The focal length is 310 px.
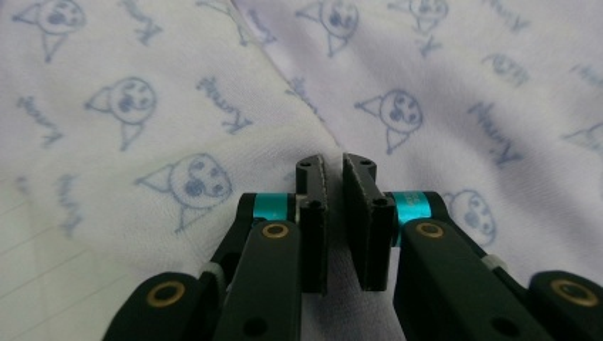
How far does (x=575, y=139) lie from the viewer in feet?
0.395

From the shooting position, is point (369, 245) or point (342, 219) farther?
point (342, 219)

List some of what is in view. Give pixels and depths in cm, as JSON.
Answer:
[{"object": "cloth", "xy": [428, 73], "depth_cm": 13.3}]

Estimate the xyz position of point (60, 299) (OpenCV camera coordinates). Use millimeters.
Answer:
(-96, 52, 123)

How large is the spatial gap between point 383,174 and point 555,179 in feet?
0.217

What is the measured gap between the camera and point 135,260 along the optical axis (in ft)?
0.326

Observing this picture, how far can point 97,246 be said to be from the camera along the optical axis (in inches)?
4.63

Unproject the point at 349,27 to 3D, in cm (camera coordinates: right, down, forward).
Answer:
(2.3, -6.9, 14.9)

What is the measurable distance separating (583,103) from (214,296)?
0.516ft

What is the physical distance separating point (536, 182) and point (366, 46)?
91mm

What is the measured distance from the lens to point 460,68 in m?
0.135

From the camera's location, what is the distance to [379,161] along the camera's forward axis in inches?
4.48

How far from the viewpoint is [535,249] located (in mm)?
90

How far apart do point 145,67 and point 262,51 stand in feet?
0.172

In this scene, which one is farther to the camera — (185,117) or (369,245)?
(185,117)

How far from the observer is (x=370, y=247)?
0.080 metres

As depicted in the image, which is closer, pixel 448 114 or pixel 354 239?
pixel 354 239

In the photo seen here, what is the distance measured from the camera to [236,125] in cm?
11.9
